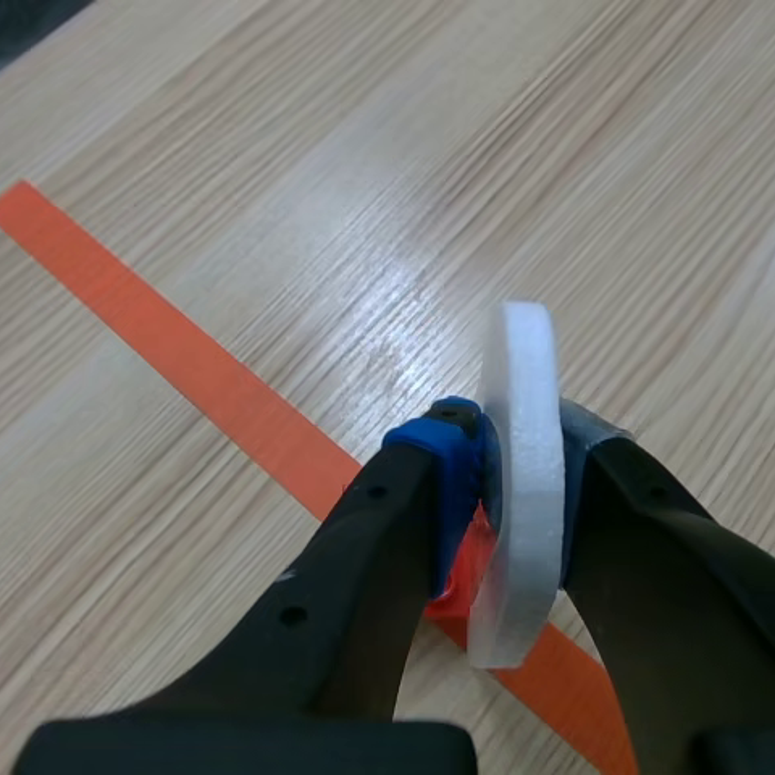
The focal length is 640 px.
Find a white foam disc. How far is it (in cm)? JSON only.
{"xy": [515, 378], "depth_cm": 10.2}
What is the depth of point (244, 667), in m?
0.062
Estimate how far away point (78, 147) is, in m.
0.262
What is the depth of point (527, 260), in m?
0.216
